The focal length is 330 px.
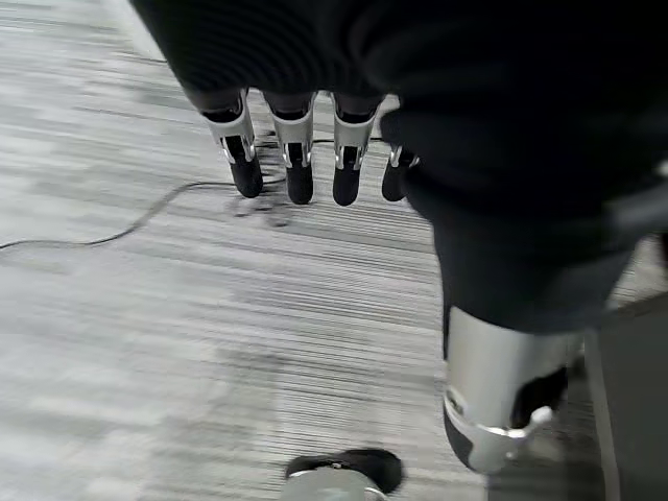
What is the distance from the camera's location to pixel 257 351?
1.939 ft

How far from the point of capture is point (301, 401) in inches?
22.17

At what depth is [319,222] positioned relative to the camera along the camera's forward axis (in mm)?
710

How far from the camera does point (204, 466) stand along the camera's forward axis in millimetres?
515

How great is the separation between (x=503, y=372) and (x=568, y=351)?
1.7 cm

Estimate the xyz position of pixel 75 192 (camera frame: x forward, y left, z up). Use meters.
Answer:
(0.698, 0.568, 0.166)

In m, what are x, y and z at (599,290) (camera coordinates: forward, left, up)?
(0.071, -0.057, -0.005)

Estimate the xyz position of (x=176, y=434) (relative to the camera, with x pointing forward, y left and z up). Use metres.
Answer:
(0.528, 0.266, -0.268)

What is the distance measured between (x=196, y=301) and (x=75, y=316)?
0.211m

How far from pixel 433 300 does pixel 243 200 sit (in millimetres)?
460

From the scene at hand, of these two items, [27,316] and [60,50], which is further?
[60,50]

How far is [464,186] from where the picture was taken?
6.8 centimetres

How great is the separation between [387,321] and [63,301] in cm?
60.7

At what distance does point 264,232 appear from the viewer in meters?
0.690

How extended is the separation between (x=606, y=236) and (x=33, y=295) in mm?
822

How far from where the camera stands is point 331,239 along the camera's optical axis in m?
0.695

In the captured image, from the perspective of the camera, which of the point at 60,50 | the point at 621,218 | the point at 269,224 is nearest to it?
the point at 621,218

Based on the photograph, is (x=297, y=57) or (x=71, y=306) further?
(x=71, y=306)

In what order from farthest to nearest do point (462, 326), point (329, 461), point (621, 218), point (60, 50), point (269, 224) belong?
point (60, 50) > point (269, 224) > point (329, 461) > point (462, 326) > point (621, 218)

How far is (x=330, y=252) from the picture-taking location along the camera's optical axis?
68.3 centimetres

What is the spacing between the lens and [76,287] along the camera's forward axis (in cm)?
61.3

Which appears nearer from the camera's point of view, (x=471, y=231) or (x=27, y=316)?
(x=471, y=231)

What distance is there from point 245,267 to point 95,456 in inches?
15.05
